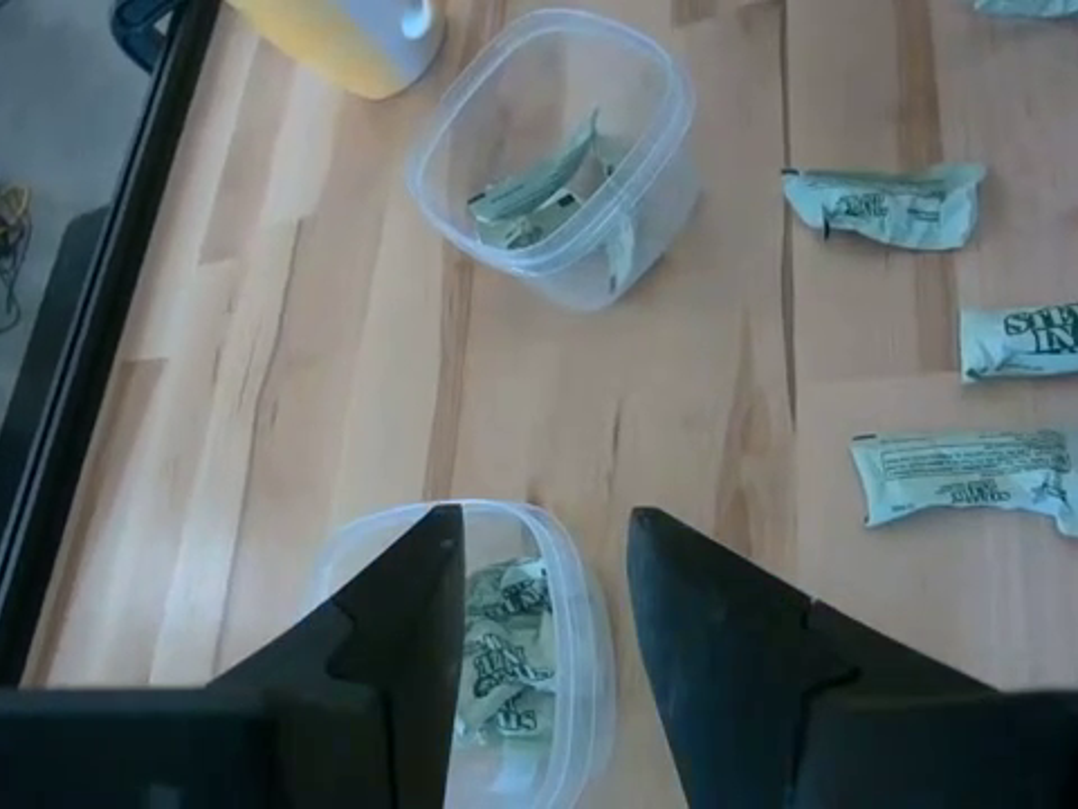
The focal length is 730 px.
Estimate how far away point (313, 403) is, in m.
0.32
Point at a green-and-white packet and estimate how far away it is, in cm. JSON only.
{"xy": [1052, 473], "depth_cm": 17.2}
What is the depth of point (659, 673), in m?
0.09
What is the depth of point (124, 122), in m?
2.46
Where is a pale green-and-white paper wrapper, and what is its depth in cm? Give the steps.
Location: (912, 212)
Endpoints: (884, 174), (884, 243)
Size in the image = 243 - 174 = 69 px
Physical size ≈ 2.1 cm
Depth = focal length × physical size / size in the image = 730 × 2.1 / 69 = 22.2 cm
